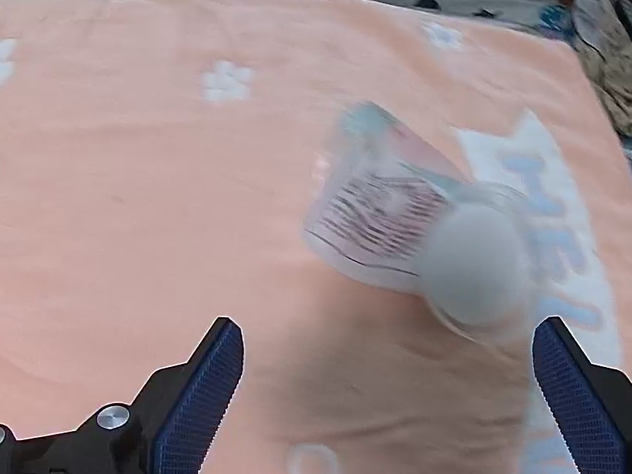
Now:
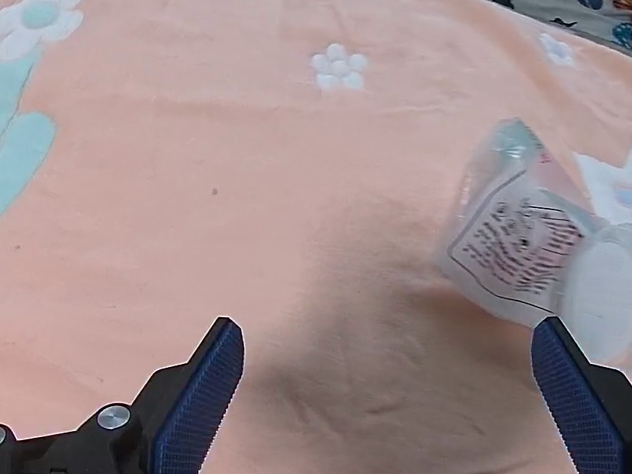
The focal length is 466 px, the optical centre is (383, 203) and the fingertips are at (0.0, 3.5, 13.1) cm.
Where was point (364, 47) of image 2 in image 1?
[250, 60]
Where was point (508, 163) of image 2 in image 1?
[350, 141]
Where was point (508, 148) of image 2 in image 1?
[351, 127]
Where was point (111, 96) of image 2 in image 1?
[38, 130]
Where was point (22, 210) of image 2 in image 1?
out of view
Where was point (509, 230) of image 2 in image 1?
[366, 203]
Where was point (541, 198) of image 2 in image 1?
[398, 170]
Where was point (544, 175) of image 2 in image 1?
[403, 149]
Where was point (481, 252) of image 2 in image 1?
[339, 224]
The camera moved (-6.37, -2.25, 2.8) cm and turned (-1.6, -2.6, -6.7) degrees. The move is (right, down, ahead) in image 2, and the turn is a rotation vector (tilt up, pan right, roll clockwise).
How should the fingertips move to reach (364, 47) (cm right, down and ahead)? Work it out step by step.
In image 1: (250, 60)
Lens distortion: too large to triangulate
Estimated depth ≈ 32.6 cm
Right of the camera ≈ -1.4 cm
Down from the camera ≈ -11.3 cm
Offset = (right, down, depth) - fingertips = (-1.4, -11.3, 32.6) - (0.0, 3.5, 13.1) = (-1.4, -14.8, 19.5) cm
Between the fingers? no
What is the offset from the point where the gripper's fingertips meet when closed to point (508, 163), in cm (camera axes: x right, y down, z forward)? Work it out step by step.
In image 1: (350, 141)
Lens distortion: small
Without the rotation = (350, 141) rotated by (1.6, 2.6, 6.7) degrees = (379, 126)
Parallax in x = 379 - 508 = -129 px
Pixels from centre = 379 - 383 = -4 px
Depth = (focal length × move right - pixels from centre × move ahead) / parallax = (466 × (-6.37) - (-4) × 2.8) / (-129) = (-2968.42 - (-11.2)) / (-129) = -2957.22 / (-129) = 22.9 cm
Right of the camera ≈ 6.3 cm
Down from the camera ≈ -2.0 cm
Offset = (right, down, depth) - fingertips = (6.3, -2.0, 22.9) - (0.0, 3.5, 13.1) = (6.3, -5.5, 9.8) cm
Between the fingers? no
